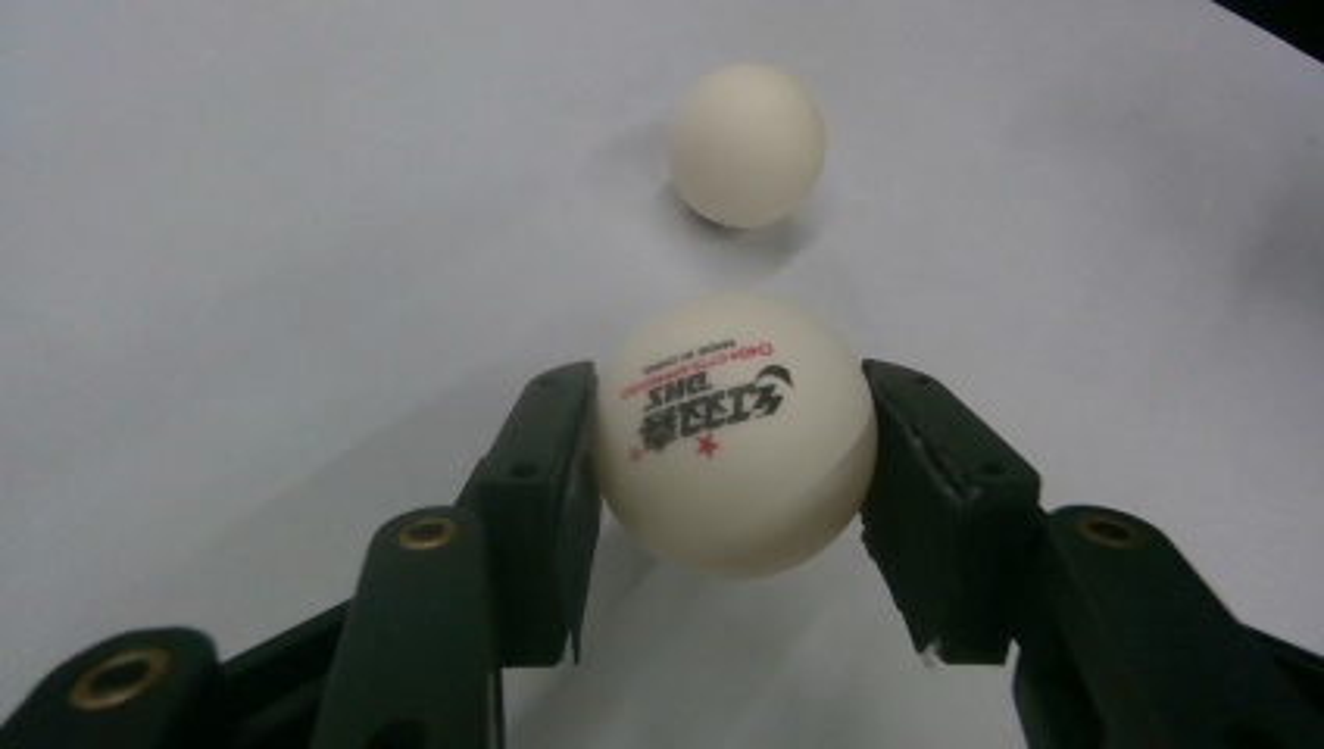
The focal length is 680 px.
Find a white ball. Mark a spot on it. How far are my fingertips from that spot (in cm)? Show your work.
Where the fingertips would meet: pixel (720, 419), depth ~ 11.4 cm
White ball: pixel (738, 429), depth ~ 7.1 cm
Forward = object depth - fingertip depth = 7.1 - 11.4 = -4.3 cm
Right of the fingertips ~ -0.2 cm
Down from the fingertips ~ -0.2 cm
Total distance = sqrt(forward**2 + right**2 + down**2) = sqrt((-4.3)**2 + (-0.2)**2 + (-0.2)**2) = 4.3 cm
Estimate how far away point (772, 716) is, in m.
0.12
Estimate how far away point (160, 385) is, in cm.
12.9
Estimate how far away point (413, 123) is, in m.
0.18
